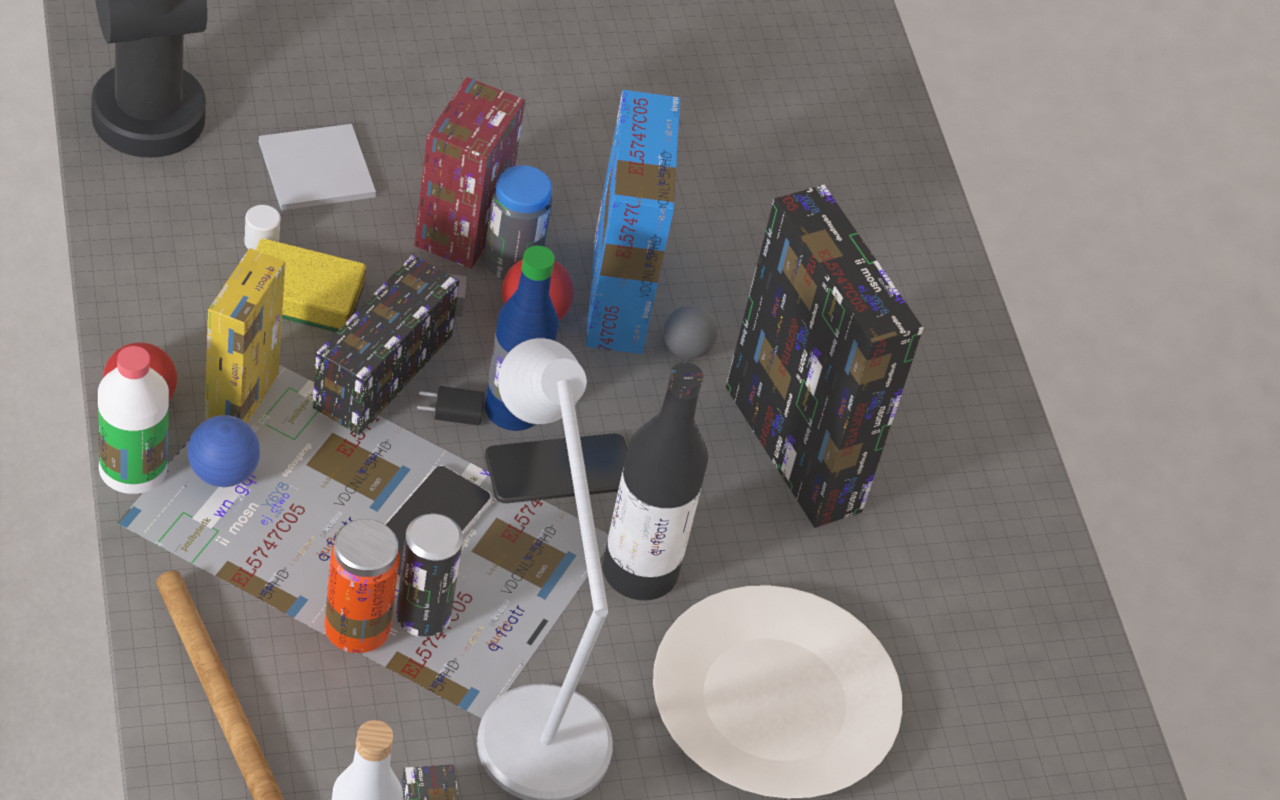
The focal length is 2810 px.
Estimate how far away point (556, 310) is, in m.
2.92
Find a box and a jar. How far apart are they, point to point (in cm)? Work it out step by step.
Box: pixel (466, 170), depth ≈ 288.7 cm
Jar: pixel (517, 217), depth ≈ 290.9 cm
Difference in the image plane ≈ 7.0 cm
Depth difference = 290.9 − 288.7 = 2.2 cm
Distance = √(difference in the image plane² + depth difference²) = √(7.0² + 2.2²) = 7.3 cm
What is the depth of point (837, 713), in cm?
269.3
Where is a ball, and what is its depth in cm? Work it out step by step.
Position in the image: (223, 451)
Opposite edges: (188, 451), (259, 451)
Size in the image = 259 − 188 = 71 px
Real size ≈ 6.8 cm
Distance = focal length × real size / size in the image = 2810 × 6.8 / 71 = 269.1 cm
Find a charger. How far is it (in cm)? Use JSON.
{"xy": [456, 405], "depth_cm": 284.5}
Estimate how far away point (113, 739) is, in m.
3.50
